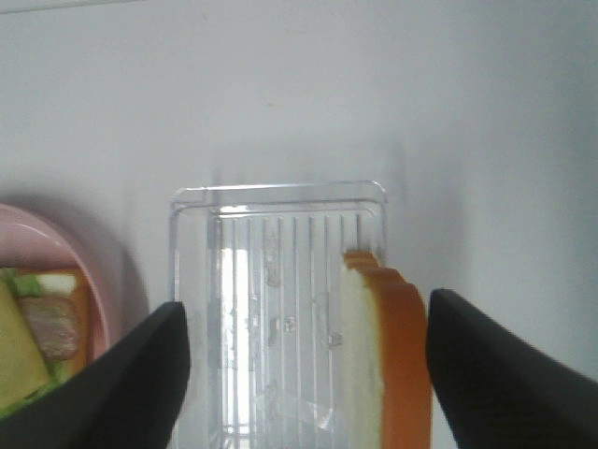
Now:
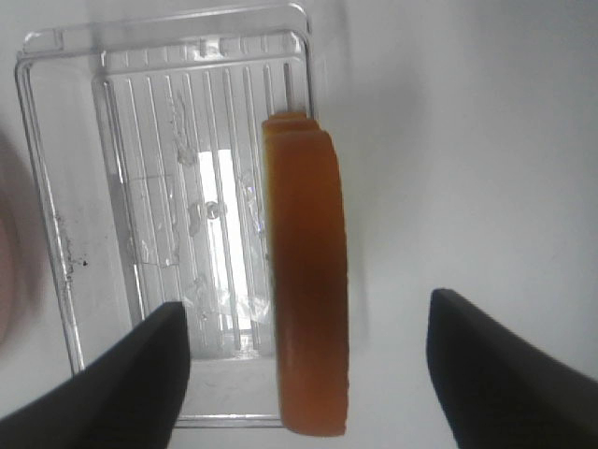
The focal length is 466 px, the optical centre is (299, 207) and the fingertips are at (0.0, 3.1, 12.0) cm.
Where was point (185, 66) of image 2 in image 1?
[280, 212]
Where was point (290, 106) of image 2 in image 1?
[358, 245]
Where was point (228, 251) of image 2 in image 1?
[299, 361]
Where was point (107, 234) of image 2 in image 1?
[201, 340]
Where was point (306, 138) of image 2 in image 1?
[400, 289]
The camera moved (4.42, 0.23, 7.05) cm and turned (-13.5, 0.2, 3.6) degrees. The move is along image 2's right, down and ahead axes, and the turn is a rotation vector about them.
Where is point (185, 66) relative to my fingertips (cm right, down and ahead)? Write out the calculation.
In image 1: (280, 212)
Lens distortion: small
Without the rotation = (280, 212) rotated by (13.5, -0.2, -3.6) degrees = (275, 102)
Parallax in x = 275 - 185 = 90 px
Pixels from centre = 275 - 299 = -24 px
Depth = (focal length * move right - pixels from centre * move ahead) / parallax = (466 * 4.42 - (-24) * 7.05) / 90 = (2059.72 - (-169.2)) / 90 = 2228.92 / 90 = 24.8 cm
Right of the camera = (x - centre x) * depth / focal length = (185 - 299) * 24.8 / 466 = -6.1 cm
Down from the camera = (y - centre y) * depth / focal length = (66 - 207) * 24.8 / 466 = -7.5 cm
From the fingertips = (right, down, depth) - fingertips = (-6.1, -7.5, 24.8) - (0.0, 3.1, 12.0) = (-6.1, -10.6, 12.8) cm
Would closing now pinch that exact spot? no
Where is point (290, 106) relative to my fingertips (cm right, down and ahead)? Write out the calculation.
In image 1: (358, 245)
Lens distortion: small
Without the rotation = (358, 245) rotated by (13.5, -0.2, -3.6) degrees = (356, 131)
Parallax in x = 356 - 290 = 66 px
Pixels from centre = 356 - 299 = 57 px
Depth = (focal length * move right - pixels from centre * move ahead) / parallax = (466 * 4.42 - 57 * 7.05) / 66 = (2059.72 - 401.85) / 66 = 1657.87 / 66 = 25.1 cm
Right of the camera = (x - centre x) * depth / focal length = (290 - 299) * 25.1 / 466 = -0.5 cm
Down from the camera = (y - centre y) * depth / focal length = (106 - 207) * 25.1 / 466 = -5.4 cm
From the fingertips = (right, down, depth) - fingertips = (-0.5, -5.4, 25.1) - (0.0, 3.1, 12.0) = (-0.5, -8.5, 13.1) cm
Would closing now pinch that exact spot? no
